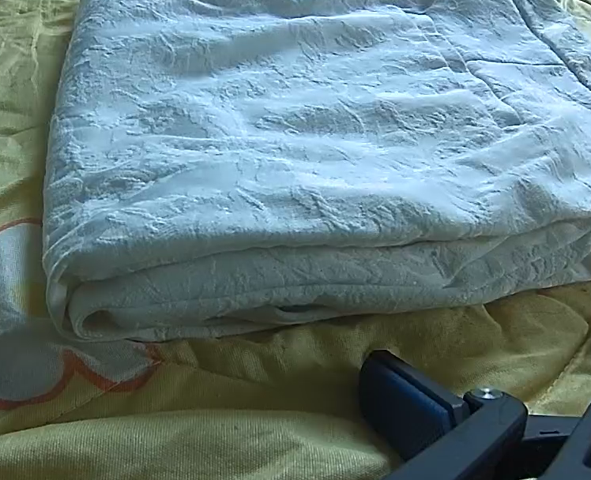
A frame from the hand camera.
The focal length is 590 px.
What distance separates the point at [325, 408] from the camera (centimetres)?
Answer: I'd estimate 14.4 centimetres.
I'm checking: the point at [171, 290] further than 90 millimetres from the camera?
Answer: yes
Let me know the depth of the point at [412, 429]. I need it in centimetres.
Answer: Estimated at 11.8 centimetres.
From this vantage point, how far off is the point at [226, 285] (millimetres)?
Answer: Around 138 millimetres.
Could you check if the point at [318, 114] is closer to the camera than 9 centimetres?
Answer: no
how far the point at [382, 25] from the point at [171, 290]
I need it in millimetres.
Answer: Close to 194 millimetres.
